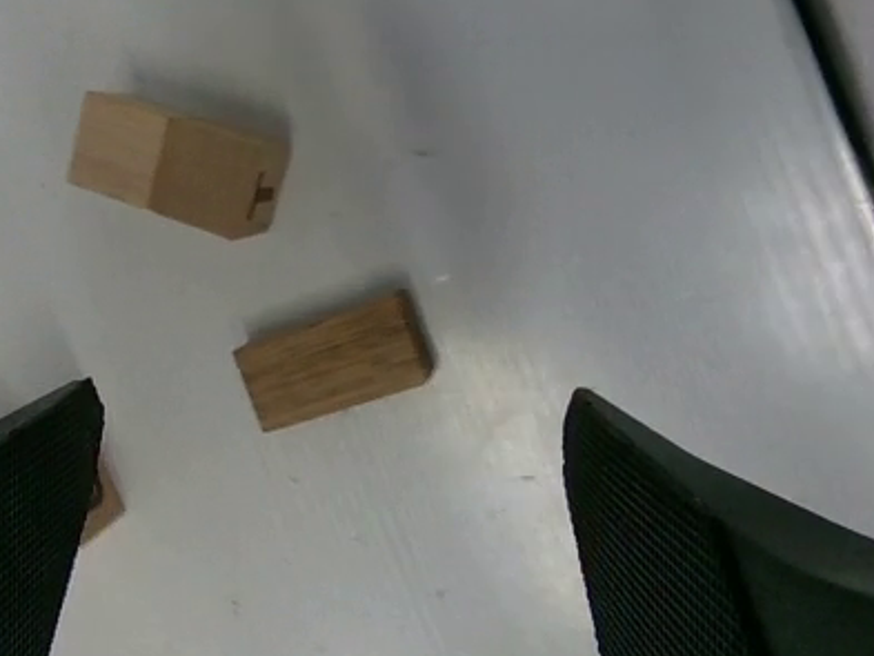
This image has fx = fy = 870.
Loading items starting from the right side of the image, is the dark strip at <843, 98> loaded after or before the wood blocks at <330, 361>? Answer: Before
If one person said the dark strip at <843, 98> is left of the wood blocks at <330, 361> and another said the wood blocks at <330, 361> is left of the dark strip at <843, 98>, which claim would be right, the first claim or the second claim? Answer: The second claim
